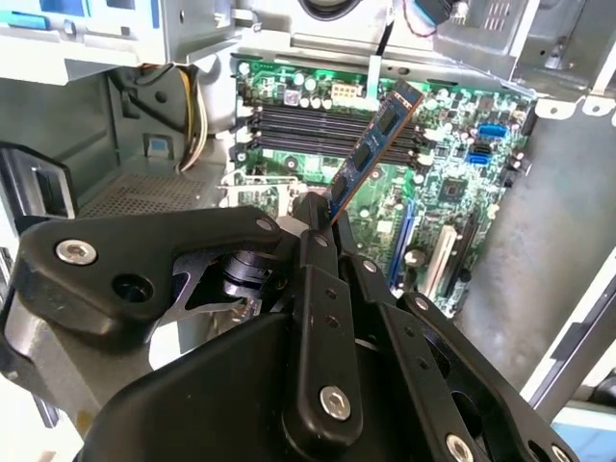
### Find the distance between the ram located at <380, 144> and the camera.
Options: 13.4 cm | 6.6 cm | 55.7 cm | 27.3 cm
13.4 cm

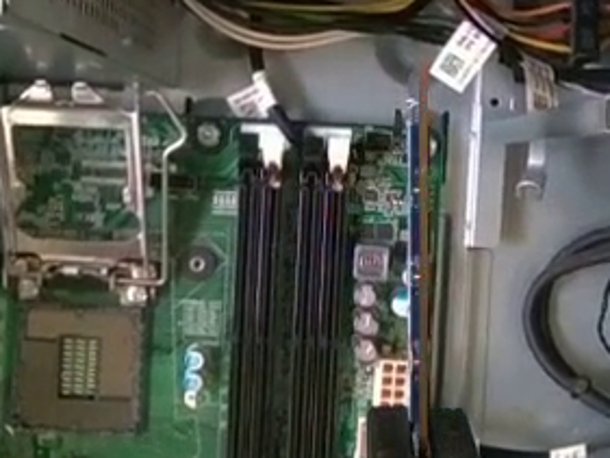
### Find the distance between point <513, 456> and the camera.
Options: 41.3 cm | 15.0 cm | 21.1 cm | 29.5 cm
29.5 cm

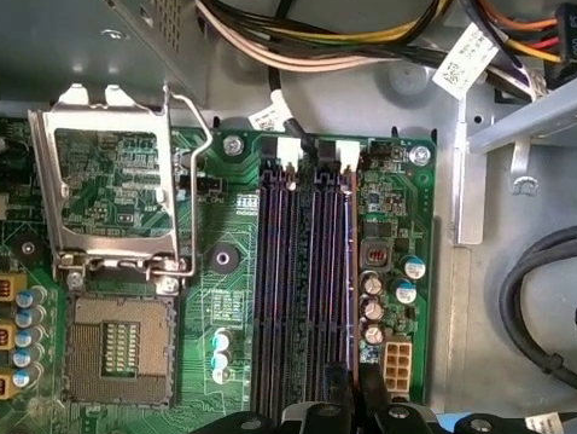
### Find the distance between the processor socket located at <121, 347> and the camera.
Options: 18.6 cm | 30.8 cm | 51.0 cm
18.6 cm

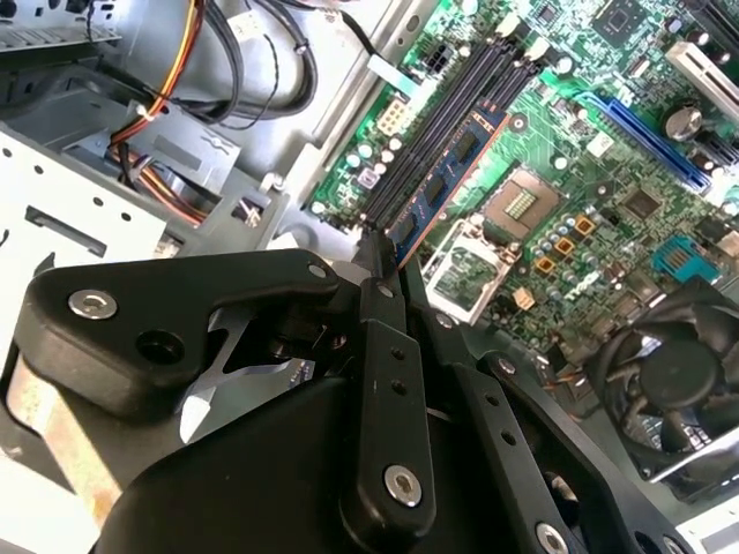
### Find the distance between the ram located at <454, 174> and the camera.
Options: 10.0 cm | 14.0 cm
14.0 cm

